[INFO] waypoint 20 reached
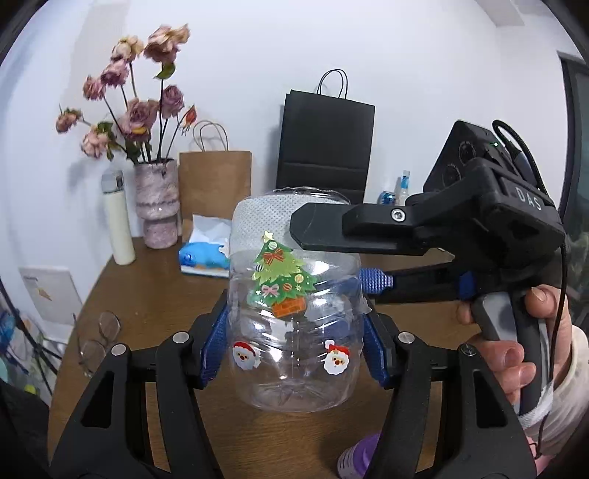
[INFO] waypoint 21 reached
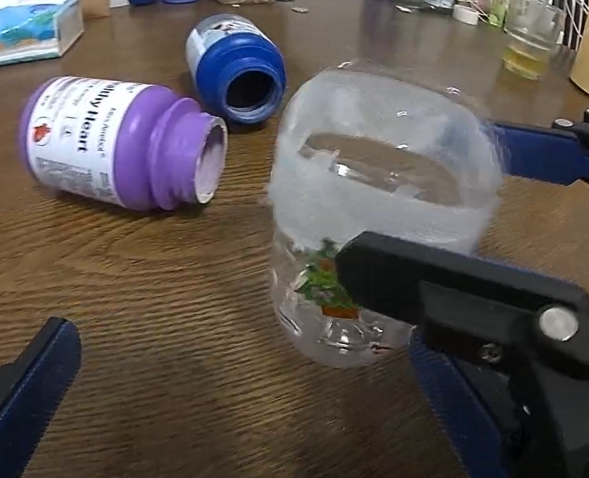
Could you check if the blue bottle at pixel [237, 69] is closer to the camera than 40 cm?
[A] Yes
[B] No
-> [A]
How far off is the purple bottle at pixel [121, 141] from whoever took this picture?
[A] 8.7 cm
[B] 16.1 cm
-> [B]
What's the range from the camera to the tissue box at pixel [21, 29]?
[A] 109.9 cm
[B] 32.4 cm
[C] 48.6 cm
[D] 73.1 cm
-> [B]
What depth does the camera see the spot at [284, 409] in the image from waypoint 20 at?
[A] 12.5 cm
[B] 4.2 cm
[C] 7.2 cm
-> [C]
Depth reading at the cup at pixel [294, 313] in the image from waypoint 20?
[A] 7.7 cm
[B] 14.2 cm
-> [A]
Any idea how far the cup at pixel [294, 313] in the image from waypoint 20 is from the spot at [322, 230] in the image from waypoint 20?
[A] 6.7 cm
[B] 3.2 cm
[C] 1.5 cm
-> [B]
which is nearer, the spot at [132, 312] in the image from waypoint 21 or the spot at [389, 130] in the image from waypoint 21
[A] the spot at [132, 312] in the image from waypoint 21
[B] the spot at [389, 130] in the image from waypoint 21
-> [B]
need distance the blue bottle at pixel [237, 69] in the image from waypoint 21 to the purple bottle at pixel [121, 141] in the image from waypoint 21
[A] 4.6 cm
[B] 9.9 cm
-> [B]
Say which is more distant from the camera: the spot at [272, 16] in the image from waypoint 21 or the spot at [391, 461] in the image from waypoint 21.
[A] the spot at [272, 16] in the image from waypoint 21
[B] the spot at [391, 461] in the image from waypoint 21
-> [A]
